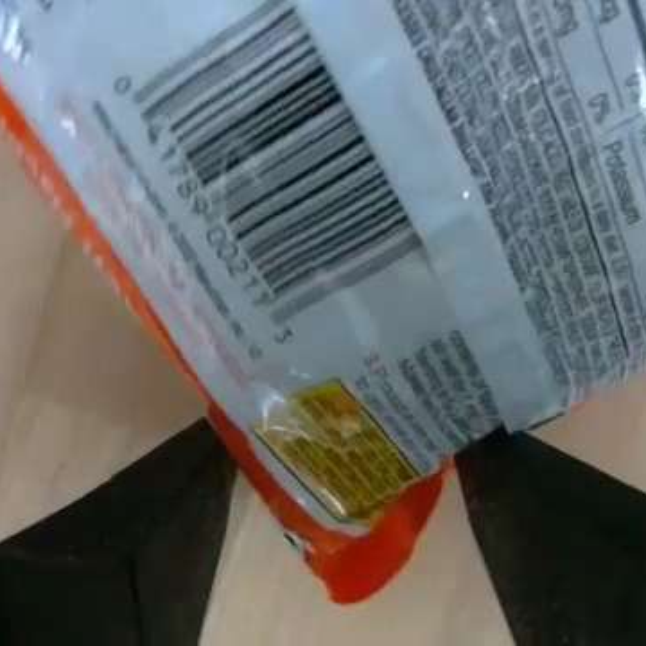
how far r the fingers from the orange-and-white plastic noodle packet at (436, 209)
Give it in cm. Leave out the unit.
5
